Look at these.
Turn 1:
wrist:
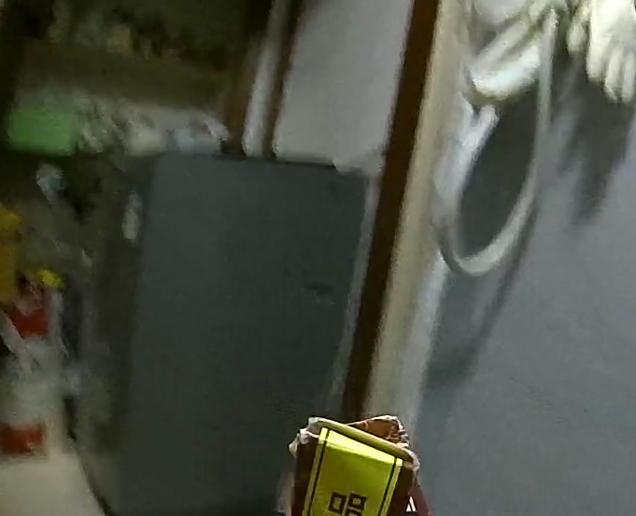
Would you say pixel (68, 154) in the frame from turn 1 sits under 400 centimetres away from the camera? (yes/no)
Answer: Yes
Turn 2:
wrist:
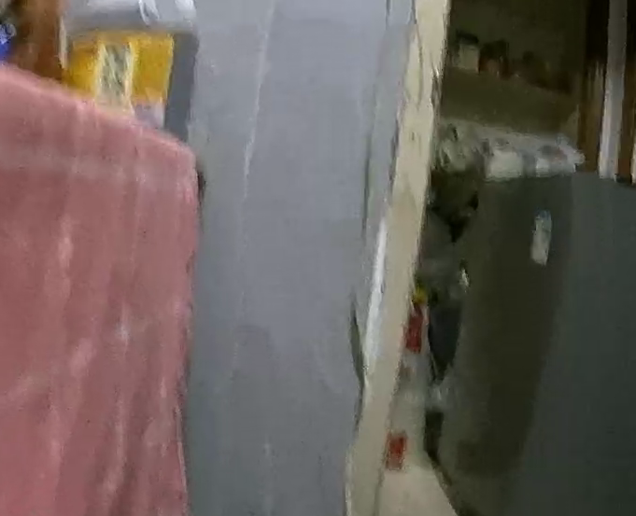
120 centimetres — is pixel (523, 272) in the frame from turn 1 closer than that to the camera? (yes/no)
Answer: Yes
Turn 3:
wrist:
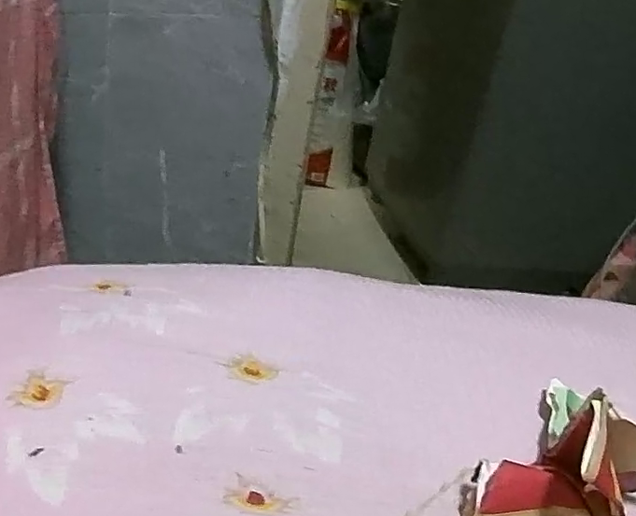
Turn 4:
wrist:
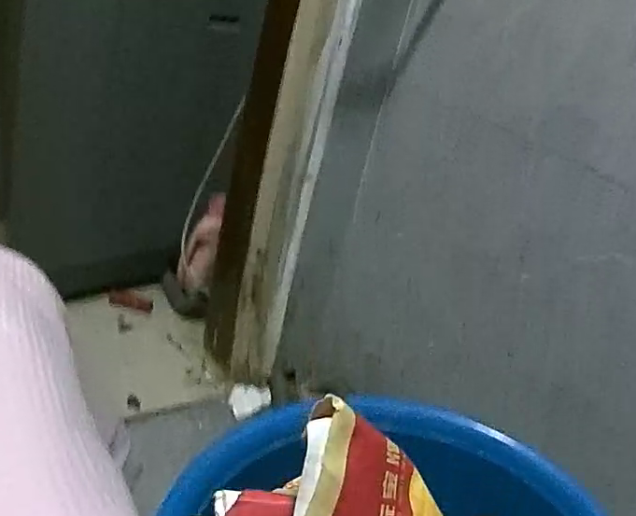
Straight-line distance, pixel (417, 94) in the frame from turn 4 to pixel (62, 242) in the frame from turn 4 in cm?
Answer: 71.4 centimetres
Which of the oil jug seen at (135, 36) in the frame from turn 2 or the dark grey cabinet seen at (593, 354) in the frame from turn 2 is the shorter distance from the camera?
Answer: The oil jug
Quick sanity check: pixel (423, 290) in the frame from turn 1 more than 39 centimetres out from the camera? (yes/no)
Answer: Yes
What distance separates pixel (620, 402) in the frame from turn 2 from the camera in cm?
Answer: 102.9 centimetres
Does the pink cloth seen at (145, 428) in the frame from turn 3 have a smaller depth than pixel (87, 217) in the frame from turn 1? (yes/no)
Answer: Yes
